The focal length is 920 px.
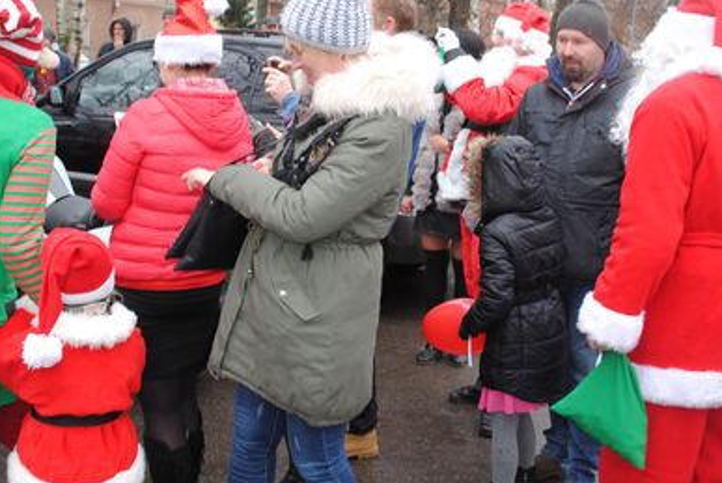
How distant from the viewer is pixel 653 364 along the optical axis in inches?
106

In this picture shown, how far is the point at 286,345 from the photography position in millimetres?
2757

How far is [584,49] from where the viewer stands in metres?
3.69

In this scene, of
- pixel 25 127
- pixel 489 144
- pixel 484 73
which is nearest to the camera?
pixel 25 127

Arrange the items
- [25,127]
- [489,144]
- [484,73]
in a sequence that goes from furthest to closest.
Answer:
[484,73]
[489,144]
[25,127]

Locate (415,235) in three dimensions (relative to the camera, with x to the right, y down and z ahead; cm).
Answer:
(36, -4, 614)

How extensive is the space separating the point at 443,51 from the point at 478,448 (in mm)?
2268

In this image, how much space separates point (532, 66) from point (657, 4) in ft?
123

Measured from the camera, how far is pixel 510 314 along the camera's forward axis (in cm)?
354

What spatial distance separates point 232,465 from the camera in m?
3.02

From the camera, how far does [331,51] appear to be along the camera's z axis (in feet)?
9.14

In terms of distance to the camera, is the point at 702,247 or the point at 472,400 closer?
the point at 702,247

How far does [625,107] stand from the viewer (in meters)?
2.95

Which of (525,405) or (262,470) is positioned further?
(525,405)

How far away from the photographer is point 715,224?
8.54 ft

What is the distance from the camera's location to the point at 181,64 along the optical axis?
312 centimetres

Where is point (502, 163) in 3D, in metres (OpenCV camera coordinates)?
(0.54, -0.30, 3.44)

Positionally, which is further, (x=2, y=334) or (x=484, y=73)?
(x=484, y=73)

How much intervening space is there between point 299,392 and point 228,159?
2.87 feet

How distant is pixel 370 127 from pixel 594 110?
1.39 m

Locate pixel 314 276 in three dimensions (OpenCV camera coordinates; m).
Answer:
(-0.14, 0.10, 2.74)

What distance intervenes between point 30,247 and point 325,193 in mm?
848

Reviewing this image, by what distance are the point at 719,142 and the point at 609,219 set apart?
1126 mm
